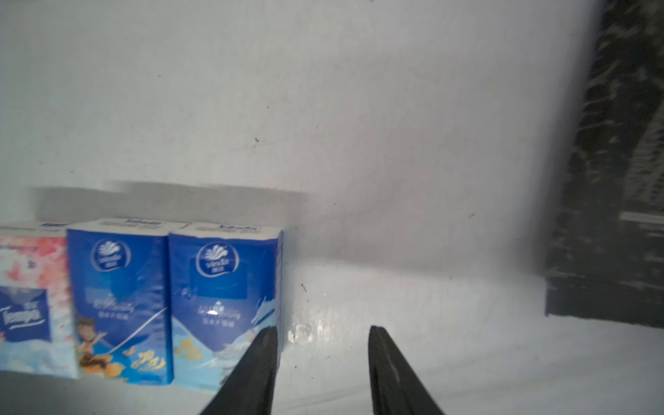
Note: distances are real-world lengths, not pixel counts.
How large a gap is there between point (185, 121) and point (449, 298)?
166 mm

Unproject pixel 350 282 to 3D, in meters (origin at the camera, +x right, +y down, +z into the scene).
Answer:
(0.015, 0.039, 0.129)

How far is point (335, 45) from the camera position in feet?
0.369

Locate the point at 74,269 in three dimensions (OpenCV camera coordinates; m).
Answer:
(-0.120, 0.027, 0.111)

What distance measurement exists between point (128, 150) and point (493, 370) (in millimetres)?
231

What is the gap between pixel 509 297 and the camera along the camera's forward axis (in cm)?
12.3

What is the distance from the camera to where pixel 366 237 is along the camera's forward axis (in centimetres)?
12.5

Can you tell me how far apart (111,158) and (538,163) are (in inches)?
8.79

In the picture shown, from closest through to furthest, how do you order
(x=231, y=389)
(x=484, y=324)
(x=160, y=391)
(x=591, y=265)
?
(x=231, y=389)
(x=591, y=265)
(x=484, y=324)
(x=160, y=391)

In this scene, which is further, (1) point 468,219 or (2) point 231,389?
(1) point 468,219

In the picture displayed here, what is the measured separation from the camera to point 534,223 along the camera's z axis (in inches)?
4.60

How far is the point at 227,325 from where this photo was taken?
107 mm

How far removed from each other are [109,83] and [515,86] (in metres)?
0.205

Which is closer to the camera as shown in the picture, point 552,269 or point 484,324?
point 552,269

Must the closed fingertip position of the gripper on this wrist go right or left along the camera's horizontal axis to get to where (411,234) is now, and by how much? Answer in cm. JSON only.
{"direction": "right", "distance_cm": 4.5}

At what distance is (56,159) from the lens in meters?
0.132

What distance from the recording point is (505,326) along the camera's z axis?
4.91 inches

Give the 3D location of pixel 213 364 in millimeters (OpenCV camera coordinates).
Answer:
(-52, 69, 110)

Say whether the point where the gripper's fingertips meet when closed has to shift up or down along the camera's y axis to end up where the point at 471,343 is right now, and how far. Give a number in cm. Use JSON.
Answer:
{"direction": "down", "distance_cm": 1.9}

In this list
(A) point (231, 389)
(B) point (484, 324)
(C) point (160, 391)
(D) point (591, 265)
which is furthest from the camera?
(C) point (160, 391)

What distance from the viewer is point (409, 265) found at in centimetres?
12.5

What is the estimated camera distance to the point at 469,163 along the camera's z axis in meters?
0.115

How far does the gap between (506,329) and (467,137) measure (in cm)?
9.8

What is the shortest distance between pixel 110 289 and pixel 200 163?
0.228ft

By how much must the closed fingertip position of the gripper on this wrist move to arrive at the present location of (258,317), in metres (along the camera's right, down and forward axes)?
(-0.030, -0.004, 0.011)

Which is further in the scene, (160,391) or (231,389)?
(160,391)

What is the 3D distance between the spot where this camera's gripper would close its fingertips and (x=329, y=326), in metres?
0.041
